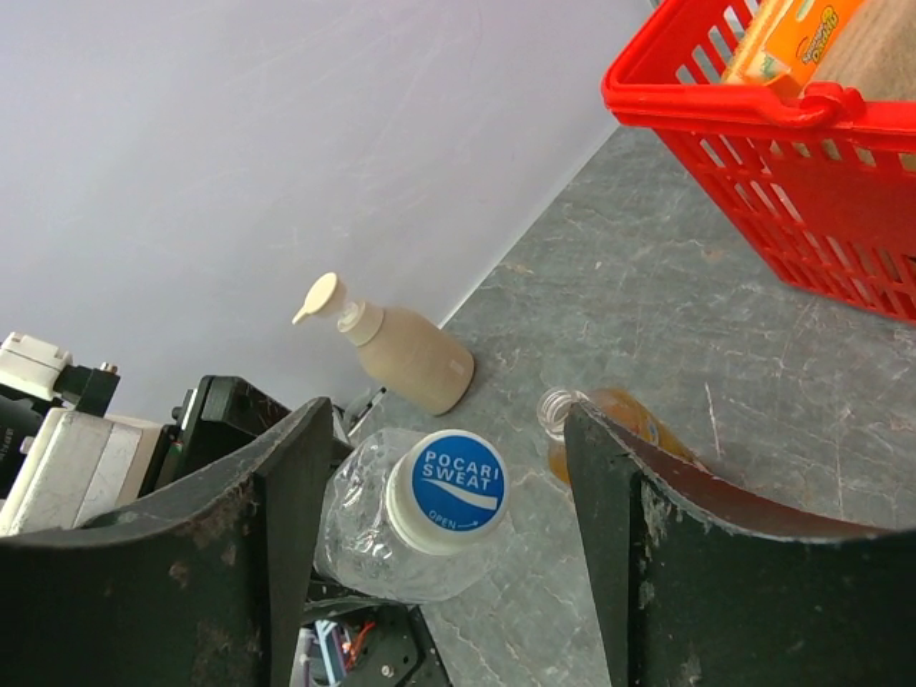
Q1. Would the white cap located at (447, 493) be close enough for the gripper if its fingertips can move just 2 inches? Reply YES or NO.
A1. YES.

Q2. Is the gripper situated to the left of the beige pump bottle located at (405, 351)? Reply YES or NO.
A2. NO.

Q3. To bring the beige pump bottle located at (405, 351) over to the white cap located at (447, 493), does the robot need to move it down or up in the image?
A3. Down.

